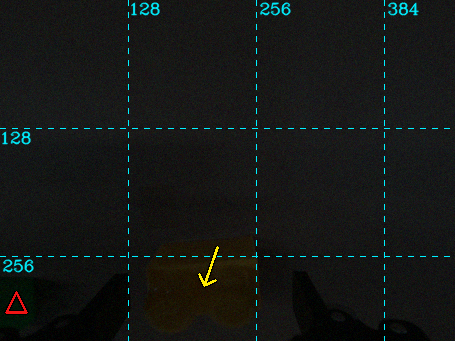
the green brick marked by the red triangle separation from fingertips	127 mm
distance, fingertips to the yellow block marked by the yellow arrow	8 mm
